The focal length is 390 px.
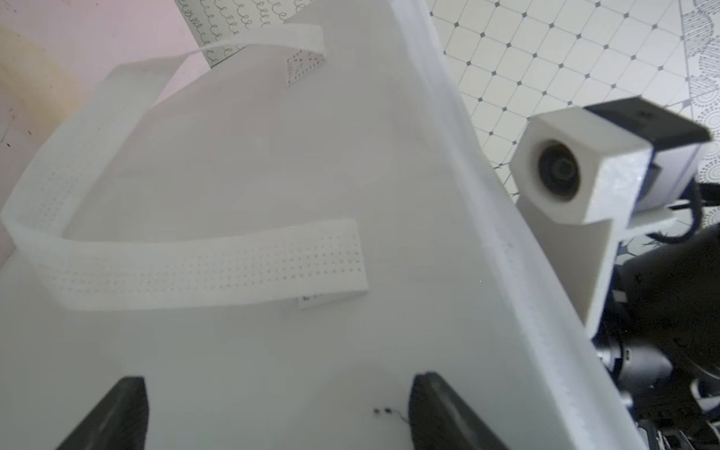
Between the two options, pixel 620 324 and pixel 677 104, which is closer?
pixel 620 324

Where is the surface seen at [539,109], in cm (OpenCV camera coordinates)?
(27.0, -17.4, 66.2)

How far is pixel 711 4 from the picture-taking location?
0.592 metres

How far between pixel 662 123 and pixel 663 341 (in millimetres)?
117

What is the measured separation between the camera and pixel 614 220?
15.7 cm

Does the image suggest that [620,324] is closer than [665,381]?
Yes

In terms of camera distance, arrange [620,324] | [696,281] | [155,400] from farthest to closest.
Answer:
[620,324]
[696,281]
[155,400]

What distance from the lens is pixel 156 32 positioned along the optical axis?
416 mm

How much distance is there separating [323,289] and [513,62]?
0.604 m

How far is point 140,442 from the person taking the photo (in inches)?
3.50

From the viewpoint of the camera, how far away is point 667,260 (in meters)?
0.222

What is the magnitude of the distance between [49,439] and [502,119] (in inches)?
26.58

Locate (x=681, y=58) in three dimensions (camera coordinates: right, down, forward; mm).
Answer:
(440, -225, 629)

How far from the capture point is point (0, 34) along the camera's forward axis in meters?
0.221

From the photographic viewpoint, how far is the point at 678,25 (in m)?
0.605

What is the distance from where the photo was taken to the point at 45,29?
0.856 feet

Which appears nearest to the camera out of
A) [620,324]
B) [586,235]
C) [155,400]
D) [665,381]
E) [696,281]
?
[155,400]

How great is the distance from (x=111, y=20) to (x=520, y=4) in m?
0.543

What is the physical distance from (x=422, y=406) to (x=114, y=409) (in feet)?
0.228

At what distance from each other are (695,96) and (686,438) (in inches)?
22.01

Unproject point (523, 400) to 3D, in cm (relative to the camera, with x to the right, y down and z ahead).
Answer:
(3.8, 4.0, 11.1)

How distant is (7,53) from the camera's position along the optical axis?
8.85 inches

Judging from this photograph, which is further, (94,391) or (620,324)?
(620,324)
